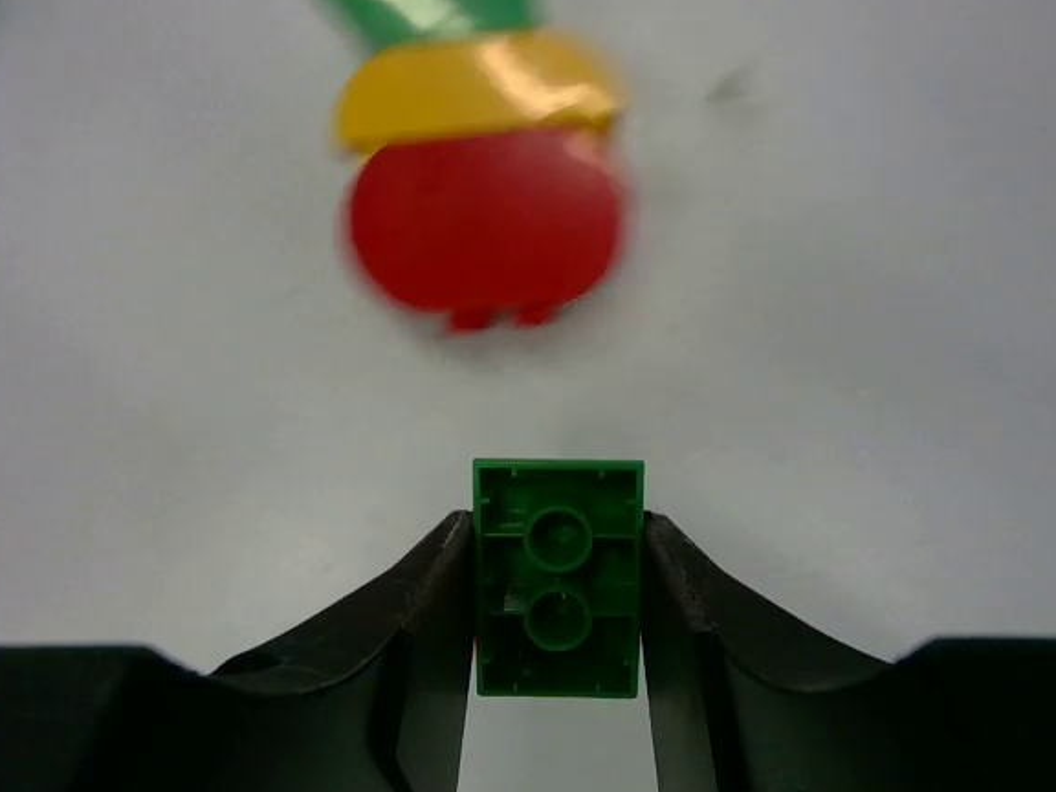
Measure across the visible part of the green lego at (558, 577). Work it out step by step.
True span ≈ 4.6 cm
Endpoints: (558, 461), (558, 695)
Span in pixels = 695 − 461 = 234 px
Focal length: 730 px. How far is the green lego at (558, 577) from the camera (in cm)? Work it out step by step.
Distance = focal length × true span ÷ span in pixels = 730 × 4.6 ÷ 234 = 14.4 cm
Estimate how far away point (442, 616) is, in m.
0.104
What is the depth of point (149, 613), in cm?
19.6
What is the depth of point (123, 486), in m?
0.192
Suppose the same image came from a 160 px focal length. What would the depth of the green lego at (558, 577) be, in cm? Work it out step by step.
Distance = focal length × true span ÷ span in pixels = 160 × 4.6 ÷ 234 = 3.1 cm
